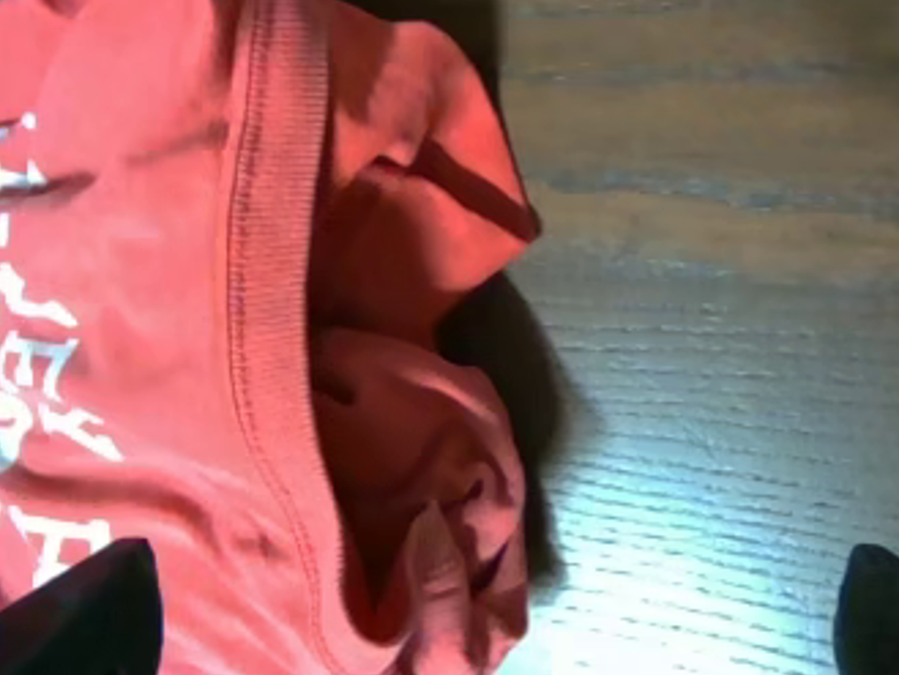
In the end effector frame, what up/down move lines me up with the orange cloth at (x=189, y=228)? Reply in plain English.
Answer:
Just 1.0 cm up.
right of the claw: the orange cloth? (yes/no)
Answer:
No.
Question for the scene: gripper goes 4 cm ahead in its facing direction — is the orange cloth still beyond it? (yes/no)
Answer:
Yes.
